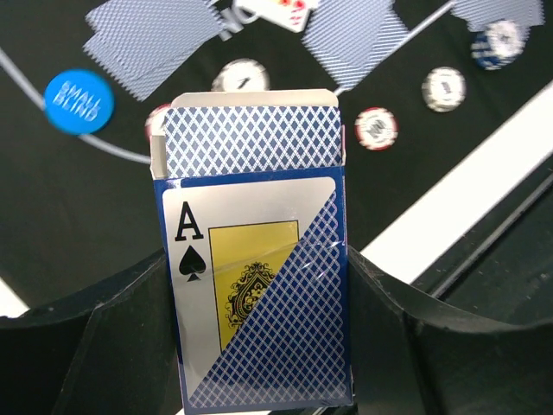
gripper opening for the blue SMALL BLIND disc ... 0.05 m
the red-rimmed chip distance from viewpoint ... 0.32 m
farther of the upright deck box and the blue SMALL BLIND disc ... the blue SMALL BLIND disc
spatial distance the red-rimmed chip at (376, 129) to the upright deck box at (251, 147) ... 0.23 m
